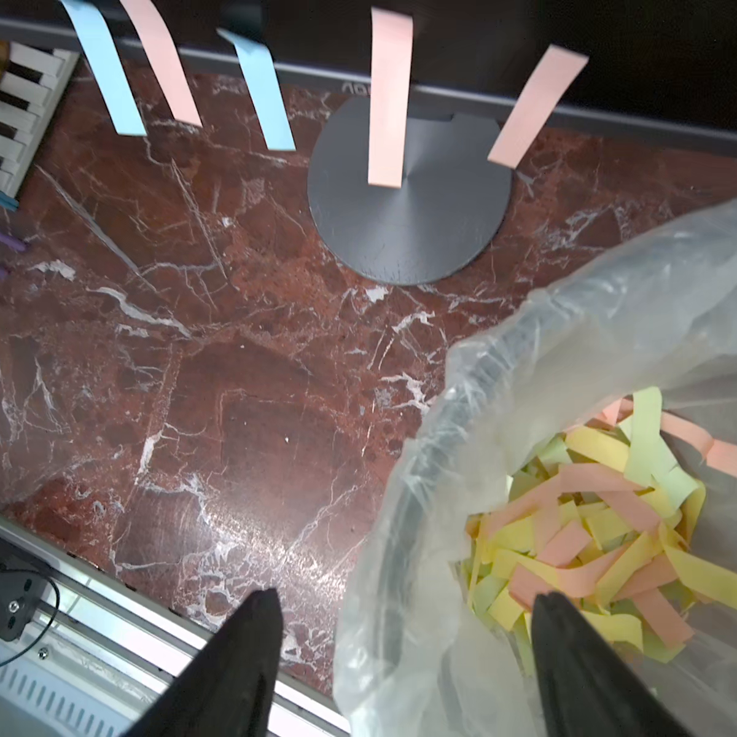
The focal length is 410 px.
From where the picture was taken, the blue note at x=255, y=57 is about 22.8 cm away.
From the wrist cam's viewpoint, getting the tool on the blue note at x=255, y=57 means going up.
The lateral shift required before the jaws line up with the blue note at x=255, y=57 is 8.4 cm to the left.
